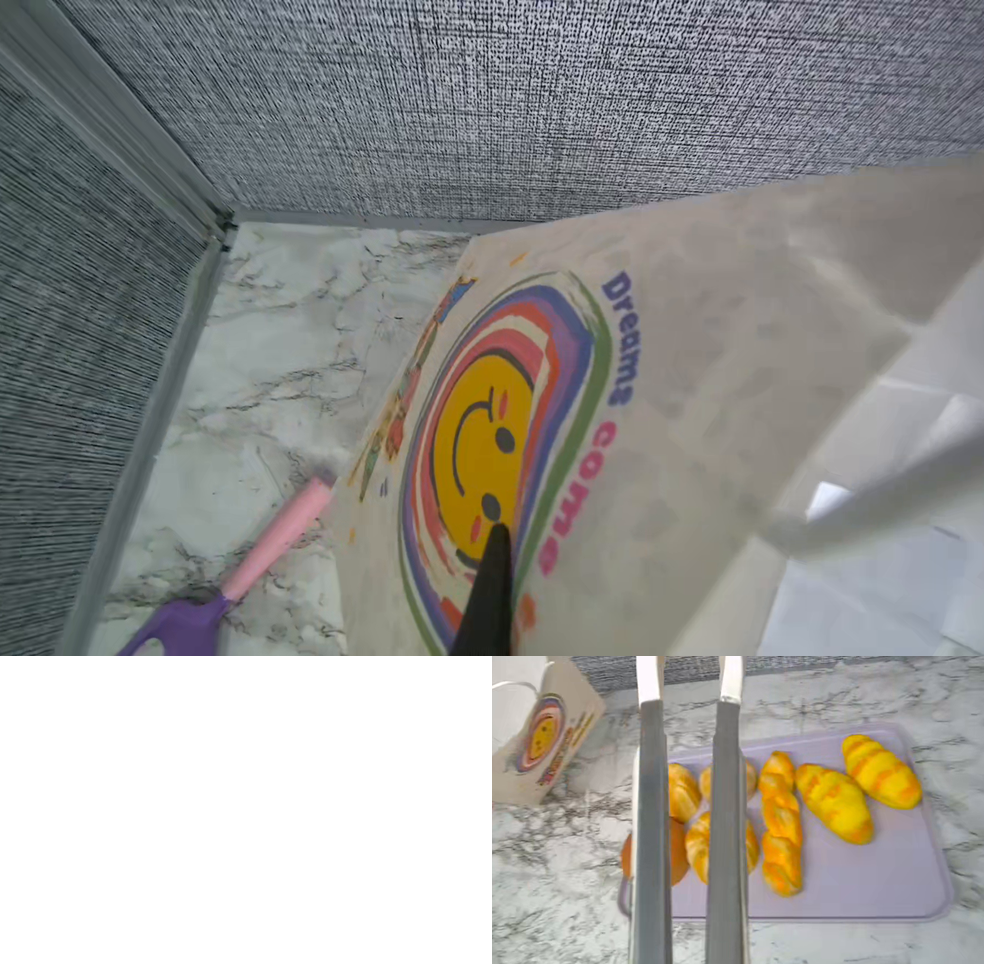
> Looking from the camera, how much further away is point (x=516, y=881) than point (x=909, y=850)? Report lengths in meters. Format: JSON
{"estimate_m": 0.107}
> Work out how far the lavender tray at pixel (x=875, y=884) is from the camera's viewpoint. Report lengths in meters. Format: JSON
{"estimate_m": 0.445}
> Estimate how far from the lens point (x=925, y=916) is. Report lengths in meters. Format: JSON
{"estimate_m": 0.418}
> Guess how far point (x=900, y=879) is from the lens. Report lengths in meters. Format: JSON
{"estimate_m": 0.442}
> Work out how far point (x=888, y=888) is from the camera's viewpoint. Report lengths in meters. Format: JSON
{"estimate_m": 0.440}
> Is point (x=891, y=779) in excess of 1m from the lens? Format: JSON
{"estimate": false}
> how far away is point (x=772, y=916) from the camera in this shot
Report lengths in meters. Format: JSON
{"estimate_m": 0.449}
